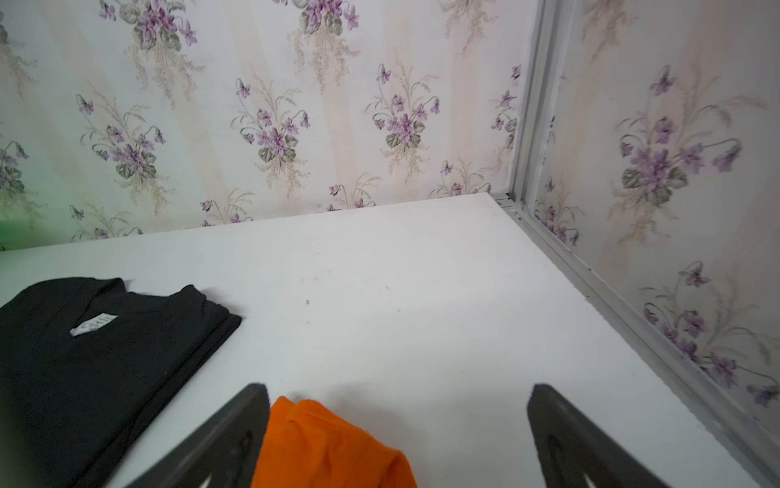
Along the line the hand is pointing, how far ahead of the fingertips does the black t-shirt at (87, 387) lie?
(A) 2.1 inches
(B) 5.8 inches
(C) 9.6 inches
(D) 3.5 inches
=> D
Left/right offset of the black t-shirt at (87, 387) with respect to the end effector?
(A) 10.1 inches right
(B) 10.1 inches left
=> B
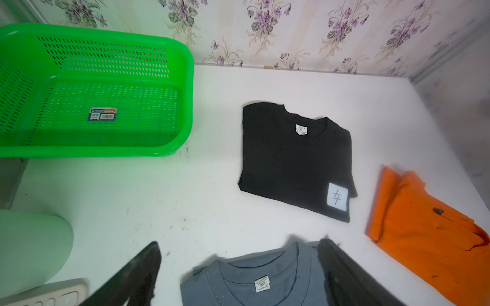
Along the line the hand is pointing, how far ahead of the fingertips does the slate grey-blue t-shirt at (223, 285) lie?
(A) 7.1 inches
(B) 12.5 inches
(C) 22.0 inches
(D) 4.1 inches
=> D
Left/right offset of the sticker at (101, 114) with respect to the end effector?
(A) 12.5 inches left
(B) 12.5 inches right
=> A
